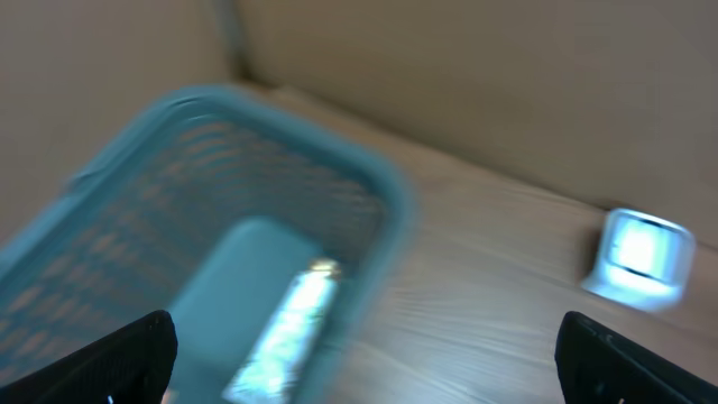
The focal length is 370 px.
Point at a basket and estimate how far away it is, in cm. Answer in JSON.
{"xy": [226, 194], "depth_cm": 52.1}
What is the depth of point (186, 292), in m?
0.534
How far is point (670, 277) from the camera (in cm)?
52.7
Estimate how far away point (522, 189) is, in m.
0.675
